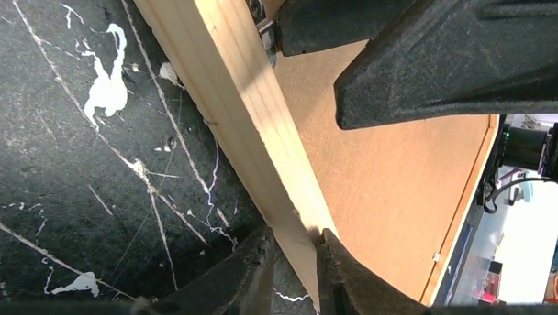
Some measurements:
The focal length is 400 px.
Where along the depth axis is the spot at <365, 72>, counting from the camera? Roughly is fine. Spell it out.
eight centimetres
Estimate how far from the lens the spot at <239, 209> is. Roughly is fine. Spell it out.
fourteen centimetres
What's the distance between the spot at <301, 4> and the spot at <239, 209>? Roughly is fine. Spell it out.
seven centimetres
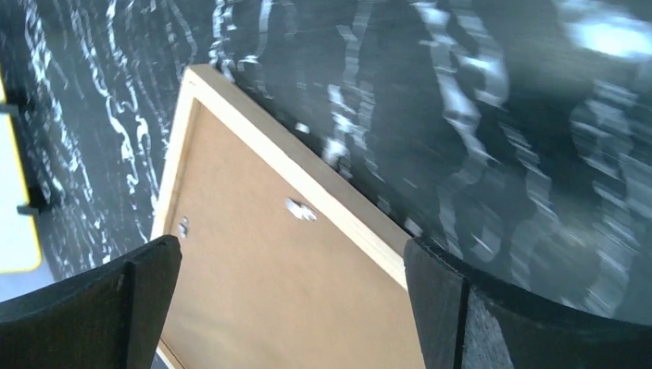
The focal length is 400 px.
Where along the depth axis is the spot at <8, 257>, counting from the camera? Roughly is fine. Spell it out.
fifty-eight centimetres
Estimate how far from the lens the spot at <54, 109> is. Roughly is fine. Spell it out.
forty-seven centimetres
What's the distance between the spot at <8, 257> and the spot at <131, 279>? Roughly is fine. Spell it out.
sixty-five centimetres
